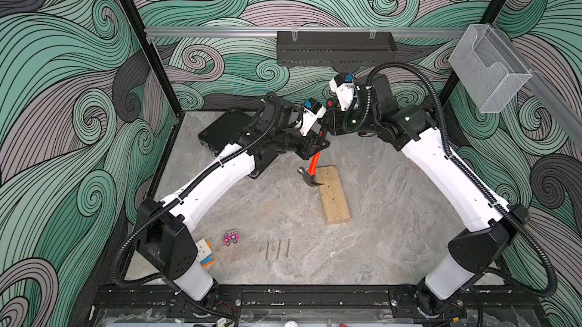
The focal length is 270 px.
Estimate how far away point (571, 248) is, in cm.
67.1
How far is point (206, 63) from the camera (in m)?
1.10
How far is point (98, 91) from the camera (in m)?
0.78
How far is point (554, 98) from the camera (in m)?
0.69
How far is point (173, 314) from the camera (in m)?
0.73
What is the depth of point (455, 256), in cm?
49.6
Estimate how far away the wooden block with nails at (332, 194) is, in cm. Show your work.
Edges: (326, 166), (339, 223)
Real size ≈ 20.4 cm
Size in pixels = sqrt((339 - 326)^2 + (223 - 166)^2) = 58 px
Distance = focal length * real size / size in pixels = 270 * 20.4 / 58 = 95.0 cm
